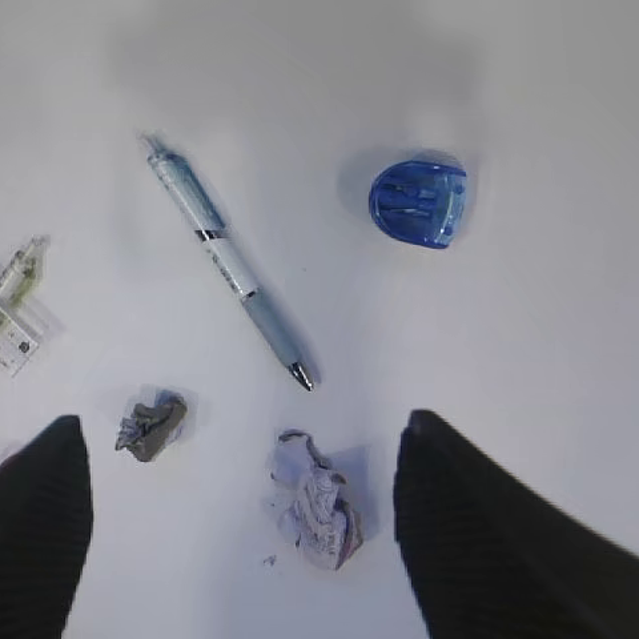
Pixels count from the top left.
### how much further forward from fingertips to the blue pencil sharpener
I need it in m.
0.177 m

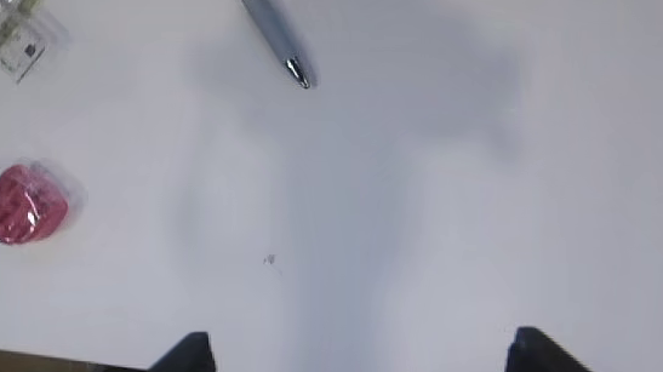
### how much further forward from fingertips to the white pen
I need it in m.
0.226 m

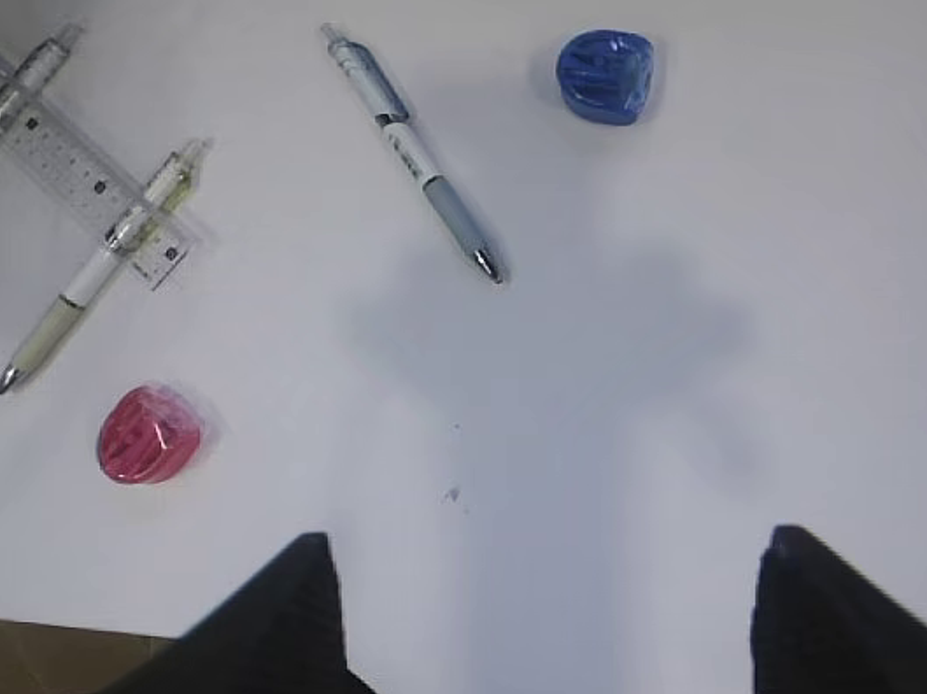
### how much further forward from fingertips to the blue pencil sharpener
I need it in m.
0.296 m

